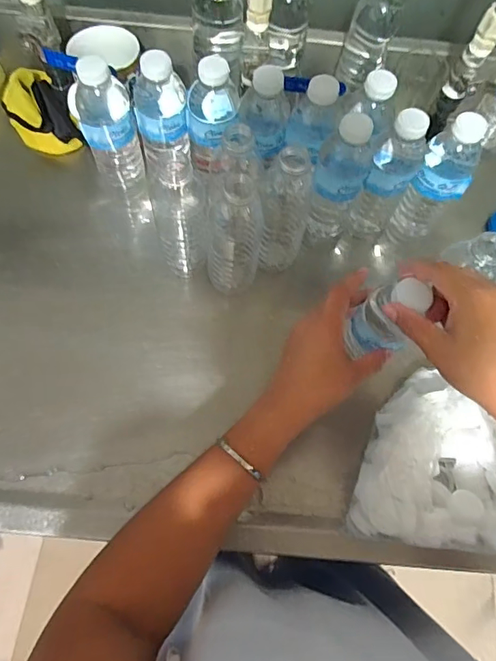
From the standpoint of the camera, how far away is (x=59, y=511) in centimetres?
45.4

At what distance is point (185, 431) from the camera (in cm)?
50.6

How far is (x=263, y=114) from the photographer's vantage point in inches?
19.86

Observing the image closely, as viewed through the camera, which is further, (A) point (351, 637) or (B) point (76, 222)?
(B) point (76, 222)

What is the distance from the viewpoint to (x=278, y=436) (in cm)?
39.2

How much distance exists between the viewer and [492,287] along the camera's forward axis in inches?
13.41

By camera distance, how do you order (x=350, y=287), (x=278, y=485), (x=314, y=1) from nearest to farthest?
(x=350, y=287), (x=278, y=485), (x=314, y=1)

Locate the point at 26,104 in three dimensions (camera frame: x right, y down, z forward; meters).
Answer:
(-0.290, -0.295, 0.589)

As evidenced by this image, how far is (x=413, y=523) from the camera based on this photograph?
0.42 m

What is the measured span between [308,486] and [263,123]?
1.303 ft

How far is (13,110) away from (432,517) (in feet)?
2.27

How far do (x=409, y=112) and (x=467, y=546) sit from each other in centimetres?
41.8

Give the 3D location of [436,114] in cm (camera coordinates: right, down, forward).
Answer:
(24.7, -28.4, 60.1)

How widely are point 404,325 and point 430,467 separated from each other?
15.6cm

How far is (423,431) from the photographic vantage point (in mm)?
448

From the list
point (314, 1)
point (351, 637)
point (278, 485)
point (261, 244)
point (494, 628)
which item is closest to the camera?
point (351, 637)

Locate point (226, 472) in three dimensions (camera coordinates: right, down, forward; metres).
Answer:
(-0.017, 0.115, 0.376)

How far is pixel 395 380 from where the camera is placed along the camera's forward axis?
56.5cm

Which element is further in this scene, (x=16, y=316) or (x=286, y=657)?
(x=16, y=316)

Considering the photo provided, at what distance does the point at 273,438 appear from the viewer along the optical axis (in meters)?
0.39

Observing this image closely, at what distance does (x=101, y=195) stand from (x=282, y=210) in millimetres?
258

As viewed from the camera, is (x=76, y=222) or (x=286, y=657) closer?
(x=286, y=657)

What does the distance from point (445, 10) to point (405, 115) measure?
1.021 feet
